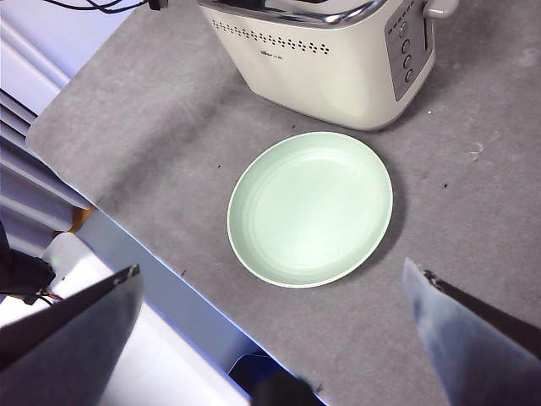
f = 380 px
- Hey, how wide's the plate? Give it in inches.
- 7.7 inches
